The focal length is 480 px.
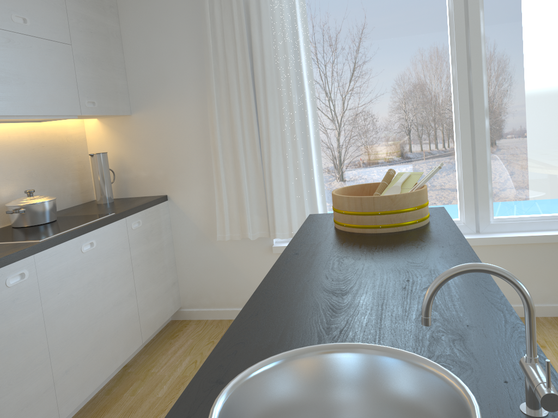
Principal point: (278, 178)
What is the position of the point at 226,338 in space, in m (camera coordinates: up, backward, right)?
(-0.33, -1.00, -0.11)

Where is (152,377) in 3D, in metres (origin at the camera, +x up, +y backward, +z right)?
(-1.15, -2.79, -0.73)

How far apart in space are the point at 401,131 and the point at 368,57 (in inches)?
21.0

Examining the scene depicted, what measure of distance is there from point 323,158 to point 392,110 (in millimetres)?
559

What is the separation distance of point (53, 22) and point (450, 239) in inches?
94.8

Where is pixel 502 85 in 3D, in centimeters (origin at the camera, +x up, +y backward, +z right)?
(59, -304, 141)

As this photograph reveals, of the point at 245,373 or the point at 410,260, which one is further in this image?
the point at 410,260

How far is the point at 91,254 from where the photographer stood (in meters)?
2.57

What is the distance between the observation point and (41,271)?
2.19 metres

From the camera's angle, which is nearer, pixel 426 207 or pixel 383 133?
pixel 426 207

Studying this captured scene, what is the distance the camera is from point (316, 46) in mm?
3250

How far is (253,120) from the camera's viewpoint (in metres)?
3.21

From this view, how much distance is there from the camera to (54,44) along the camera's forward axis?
2.71 m

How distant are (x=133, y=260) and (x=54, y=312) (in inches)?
29.6

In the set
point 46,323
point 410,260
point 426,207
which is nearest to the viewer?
point 410,260

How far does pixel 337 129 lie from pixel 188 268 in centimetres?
148

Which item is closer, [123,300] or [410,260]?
[410,260]

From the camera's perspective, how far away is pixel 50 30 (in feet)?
8.82

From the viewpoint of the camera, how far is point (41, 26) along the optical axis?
261cm

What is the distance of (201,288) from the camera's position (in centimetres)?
355

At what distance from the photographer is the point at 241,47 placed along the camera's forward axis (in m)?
3.19

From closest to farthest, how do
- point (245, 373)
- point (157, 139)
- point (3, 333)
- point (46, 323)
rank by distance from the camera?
point (245, 373) < point (3, 333) < point (46, 323) < point (157, 139)

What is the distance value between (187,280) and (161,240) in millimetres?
405
